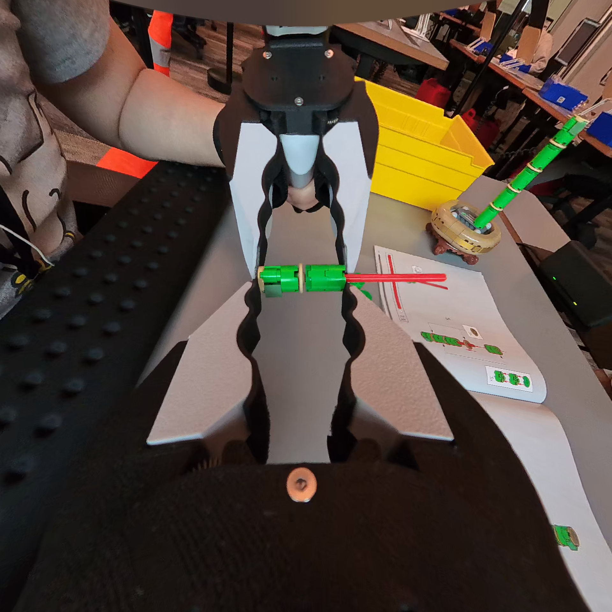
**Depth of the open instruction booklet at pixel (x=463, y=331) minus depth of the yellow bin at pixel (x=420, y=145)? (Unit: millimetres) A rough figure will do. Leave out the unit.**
-74

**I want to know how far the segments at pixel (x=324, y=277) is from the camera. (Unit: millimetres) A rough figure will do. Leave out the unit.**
144

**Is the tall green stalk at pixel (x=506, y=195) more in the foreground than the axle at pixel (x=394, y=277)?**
no

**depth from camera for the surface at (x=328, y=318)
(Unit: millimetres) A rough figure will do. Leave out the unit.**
271

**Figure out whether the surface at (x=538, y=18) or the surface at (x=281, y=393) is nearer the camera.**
surface at (x=281, y=393)

